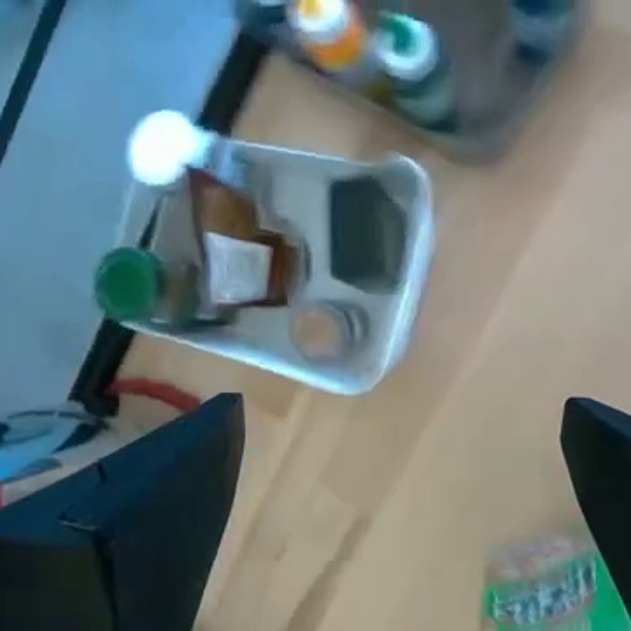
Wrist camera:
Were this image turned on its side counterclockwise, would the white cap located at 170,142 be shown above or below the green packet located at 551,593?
below
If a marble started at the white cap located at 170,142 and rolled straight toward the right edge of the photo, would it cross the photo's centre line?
yes
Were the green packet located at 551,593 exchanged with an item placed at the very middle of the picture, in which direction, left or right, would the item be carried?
right
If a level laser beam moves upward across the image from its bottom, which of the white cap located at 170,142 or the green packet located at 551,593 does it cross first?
the green packet
